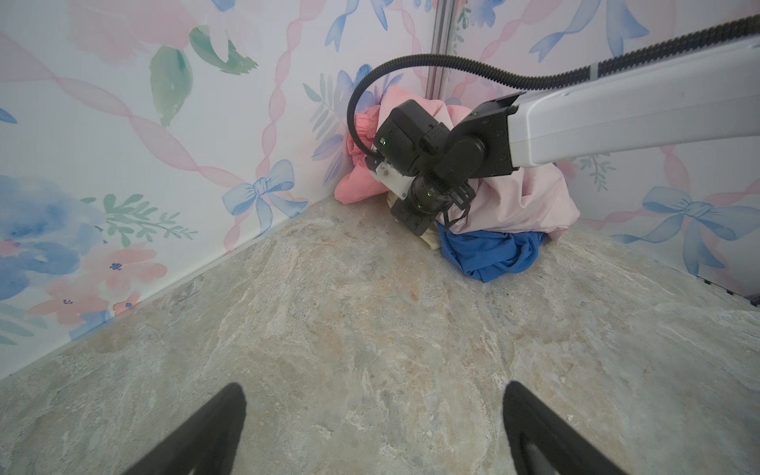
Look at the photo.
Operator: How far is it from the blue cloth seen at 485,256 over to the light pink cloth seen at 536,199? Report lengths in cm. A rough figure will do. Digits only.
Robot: 11
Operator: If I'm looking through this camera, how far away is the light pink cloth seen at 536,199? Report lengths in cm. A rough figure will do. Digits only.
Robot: 40
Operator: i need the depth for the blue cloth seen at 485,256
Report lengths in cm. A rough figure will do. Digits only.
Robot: 43
